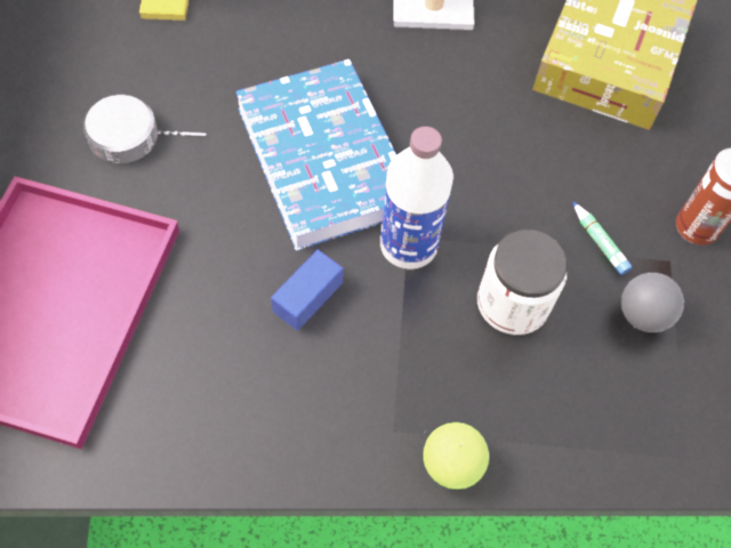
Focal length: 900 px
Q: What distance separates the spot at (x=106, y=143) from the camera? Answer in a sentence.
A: The spot at (x=106, y=143) sits about 1081 millimeters away.
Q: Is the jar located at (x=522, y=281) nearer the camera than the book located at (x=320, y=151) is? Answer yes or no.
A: Yes.
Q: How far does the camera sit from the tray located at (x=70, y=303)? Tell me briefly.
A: Estimated at 1018 millimeters.
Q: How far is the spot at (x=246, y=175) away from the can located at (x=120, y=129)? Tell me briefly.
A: Around 160 millimeters.
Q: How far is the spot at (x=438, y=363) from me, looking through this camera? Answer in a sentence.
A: That's 1004 millimeters.
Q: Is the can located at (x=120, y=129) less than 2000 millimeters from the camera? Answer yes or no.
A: Yes.
